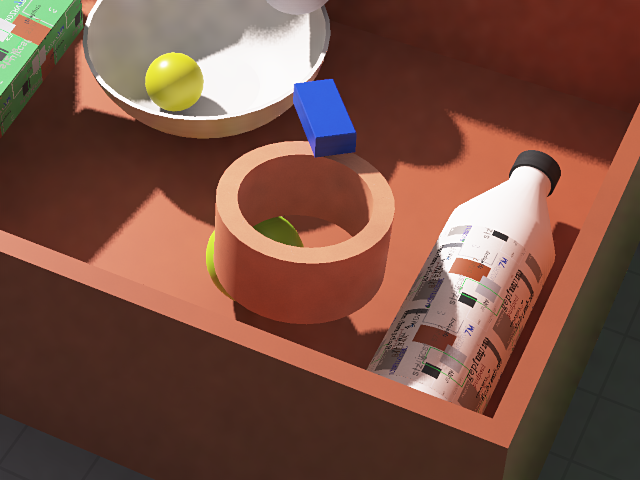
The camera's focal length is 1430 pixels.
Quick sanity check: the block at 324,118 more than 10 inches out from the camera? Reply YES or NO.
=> YES
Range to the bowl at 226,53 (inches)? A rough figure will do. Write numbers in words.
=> Forty inches
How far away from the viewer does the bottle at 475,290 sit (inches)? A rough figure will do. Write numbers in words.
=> Thirty-two inches
